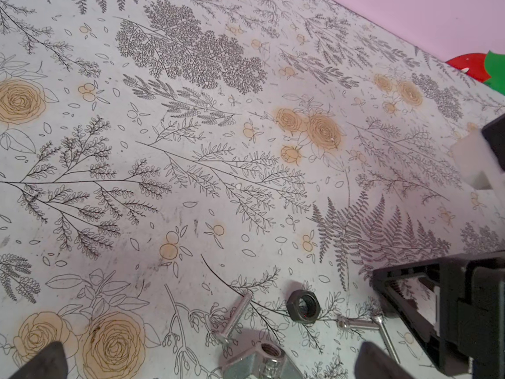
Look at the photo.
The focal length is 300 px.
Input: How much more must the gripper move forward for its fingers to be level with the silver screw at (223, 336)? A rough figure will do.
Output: 0.07 meters
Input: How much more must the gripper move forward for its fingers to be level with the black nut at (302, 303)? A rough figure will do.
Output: 0.10 meters
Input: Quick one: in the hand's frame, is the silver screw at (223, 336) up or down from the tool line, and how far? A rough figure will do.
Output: Down: 0.08 meters
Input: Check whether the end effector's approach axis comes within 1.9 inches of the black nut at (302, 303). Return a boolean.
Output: False
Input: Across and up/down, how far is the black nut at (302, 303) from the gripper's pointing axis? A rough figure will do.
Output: Right: 0.07 meters and down: 0.09 meters
